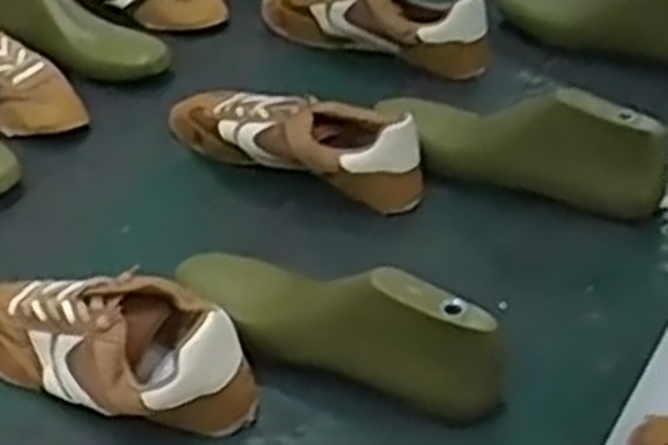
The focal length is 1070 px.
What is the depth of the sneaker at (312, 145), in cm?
94.6
